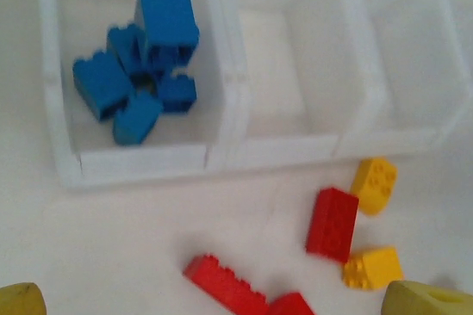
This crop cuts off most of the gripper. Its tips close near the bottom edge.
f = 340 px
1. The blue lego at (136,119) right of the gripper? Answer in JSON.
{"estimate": false}
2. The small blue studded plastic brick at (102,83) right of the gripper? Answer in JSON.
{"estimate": false}
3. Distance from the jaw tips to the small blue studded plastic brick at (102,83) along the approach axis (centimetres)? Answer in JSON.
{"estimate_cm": 18.3}
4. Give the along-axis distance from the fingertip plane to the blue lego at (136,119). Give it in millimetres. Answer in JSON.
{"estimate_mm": 159}
